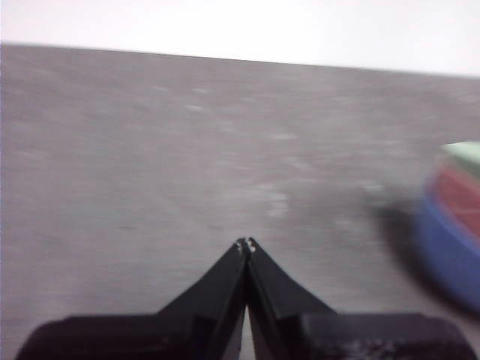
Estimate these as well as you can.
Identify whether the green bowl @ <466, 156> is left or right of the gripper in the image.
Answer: right
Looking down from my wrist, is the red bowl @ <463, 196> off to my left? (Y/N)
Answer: N
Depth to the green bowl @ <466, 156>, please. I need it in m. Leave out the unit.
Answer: 0.276
